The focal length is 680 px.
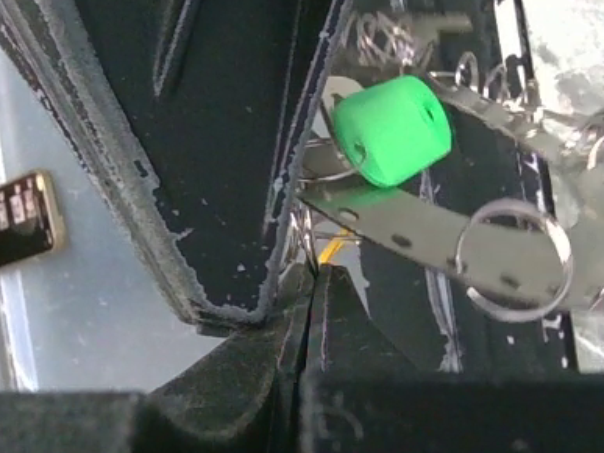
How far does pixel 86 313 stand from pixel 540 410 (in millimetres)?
594

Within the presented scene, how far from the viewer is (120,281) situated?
1.820 ft

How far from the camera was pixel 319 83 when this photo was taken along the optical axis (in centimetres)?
10.8

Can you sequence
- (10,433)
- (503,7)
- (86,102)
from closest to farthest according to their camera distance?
(10,433)
(86,102)
(503,7)

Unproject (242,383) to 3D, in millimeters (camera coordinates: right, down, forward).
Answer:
(-7, 19, 83)

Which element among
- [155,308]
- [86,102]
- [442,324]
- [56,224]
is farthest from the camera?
[56,224]

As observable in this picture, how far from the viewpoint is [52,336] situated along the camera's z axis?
62.6 cm

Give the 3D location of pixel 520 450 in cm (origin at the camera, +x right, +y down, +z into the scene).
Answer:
(1.0, 1.0, 3.1)

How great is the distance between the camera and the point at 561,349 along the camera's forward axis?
0.34m

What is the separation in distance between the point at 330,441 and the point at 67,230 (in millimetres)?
589

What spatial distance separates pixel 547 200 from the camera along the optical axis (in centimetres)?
33.9

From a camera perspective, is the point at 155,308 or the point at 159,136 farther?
the point at 155,308

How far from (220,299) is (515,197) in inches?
10.97

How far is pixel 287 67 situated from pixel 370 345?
4.7cm

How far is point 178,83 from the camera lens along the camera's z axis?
100mm

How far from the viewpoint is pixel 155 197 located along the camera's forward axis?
0.10m

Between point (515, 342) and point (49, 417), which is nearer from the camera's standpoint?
point (49, 417)

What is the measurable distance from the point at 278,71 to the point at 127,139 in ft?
0.10

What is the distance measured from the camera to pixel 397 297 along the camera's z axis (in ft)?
1.30

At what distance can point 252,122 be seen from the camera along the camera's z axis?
0.11m

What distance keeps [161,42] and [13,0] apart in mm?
20

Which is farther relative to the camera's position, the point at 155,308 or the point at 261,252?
the point at 155,308

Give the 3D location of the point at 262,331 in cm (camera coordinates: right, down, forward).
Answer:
(-0.6, 1.6, 10.3)
